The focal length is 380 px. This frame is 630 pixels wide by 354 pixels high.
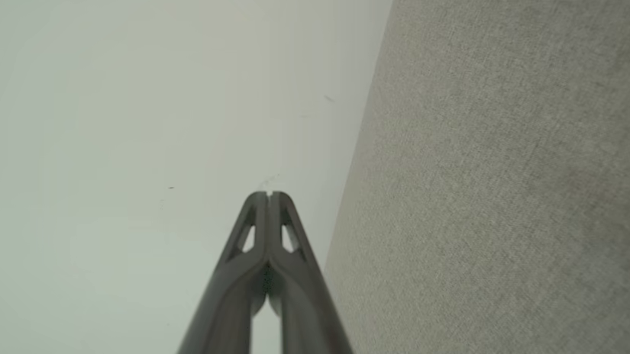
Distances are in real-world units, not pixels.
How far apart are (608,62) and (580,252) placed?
7.0cm

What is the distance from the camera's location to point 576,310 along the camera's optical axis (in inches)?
6.03

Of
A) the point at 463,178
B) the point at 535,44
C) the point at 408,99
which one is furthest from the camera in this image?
the point at 408,99

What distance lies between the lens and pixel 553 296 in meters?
0.164

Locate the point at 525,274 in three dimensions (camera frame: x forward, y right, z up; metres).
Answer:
(0.179, 0.094, -0.044)

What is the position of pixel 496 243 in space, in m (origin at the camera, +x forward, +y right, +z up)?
(0.198, 0.090, -0.033)

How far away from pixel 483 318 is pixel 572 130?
10.6 cm

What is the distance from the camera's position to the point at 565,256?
0.519 feet

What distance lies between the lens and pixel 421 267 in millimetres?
275

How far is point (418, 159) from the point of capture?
0.941ft

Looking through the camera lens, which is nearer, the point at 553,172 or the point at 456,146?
the point at 553,172

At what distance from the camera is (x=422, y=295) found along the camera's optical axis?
0.272m

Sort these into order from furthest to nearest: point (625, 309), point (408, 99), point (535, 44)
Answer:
point (408, 99) → point (535, 44) → point (625, 309)

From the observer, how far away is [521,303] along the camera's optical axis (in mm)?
181

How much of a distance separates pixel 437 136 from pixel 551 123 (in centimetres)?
9.5

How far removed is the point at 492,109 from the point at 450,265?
0.096 meters

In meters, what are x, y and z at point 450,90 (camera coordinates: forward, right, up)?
(0.244, 0.083, 0.054)

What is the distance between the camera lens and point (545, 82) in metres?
0.170

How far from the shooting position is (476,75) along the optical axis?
0.219m

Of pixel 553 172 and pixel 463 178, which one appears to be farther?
pixel 463 178

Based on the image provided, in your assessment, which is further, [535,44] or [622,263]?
[535,44]

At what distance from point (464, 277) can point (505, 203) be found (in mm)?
54

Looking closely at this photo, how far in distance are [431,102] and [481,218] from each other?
9.6 centimetres
